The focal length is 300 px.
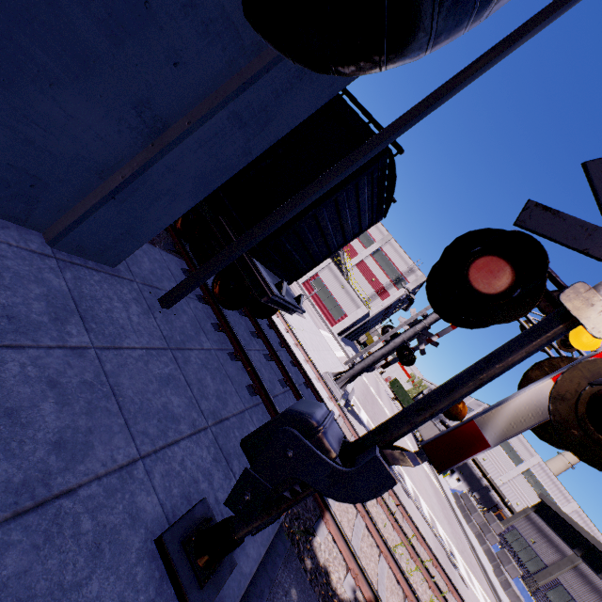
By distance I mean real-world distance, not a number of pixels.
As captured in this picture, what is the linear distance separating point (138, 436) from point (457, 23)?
4633 mm

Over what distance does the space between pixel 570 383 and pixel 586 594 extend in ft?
116

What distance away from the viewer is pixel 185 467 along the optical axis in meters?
3.28

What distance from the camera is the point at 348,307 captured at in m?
37.7

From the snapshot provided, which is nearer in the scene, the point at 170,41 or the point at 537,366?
the point at 537,366

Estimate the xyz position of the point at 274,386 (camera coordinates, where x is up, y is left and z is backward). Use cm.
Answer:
(-203, 64, -719)

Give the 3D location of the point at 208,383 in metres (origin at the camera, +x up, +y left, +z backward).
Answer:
(-1.29, 1.46, -4.73)

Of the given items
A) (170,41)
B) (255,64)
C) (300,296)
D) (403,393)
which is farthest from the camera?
(403,393)

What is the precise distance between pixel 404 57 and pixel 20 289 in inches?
162

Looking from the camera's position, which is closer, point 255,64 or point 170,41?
point 170,41

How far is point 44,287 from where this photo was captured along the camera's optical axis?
313cm

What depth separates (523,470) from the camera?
5056cm

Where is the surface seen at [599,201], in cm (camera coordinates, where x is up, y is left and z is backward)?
(85, -255, -257)

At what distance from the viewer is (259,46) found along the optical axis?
3201 mm

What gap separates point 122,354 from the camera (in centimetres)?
351

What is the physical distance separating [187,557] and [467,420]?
2602 mm

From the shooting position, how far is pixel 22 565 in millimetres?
1756

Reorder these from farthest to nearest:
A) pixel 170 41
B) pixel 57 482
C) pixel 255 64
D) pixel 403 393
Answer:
1. pixel 403 393
2. pixel 255 64
3. pixel 170 41
4. pixel 57 482

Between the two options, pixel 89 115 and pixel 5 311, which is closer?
pixel 5 311

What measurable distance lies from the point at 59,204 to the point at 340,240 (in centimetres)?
626

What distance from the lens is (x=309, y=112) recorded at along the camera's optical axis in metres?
4.06

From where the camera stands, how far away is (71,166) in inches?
124

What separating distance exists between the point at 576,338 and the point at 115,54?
445 cm
